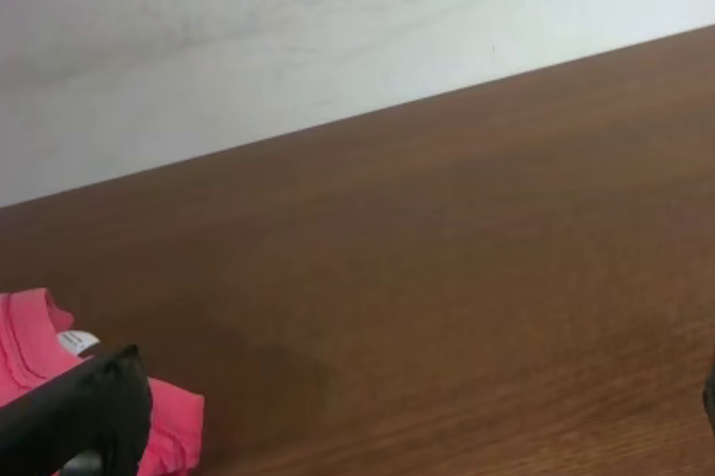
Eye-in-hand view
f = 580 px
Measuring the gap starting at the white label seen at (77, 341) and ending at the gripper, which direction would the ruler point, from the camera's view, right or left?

right

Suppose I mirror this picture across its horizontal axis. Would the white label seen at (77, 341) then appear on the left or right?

left

